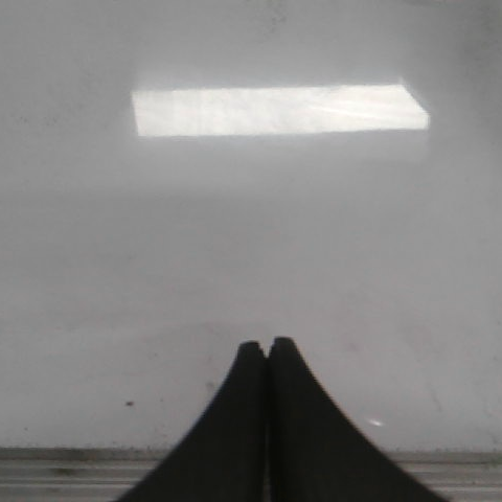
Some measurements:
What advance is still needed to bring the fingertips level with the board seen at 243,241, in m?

0.047

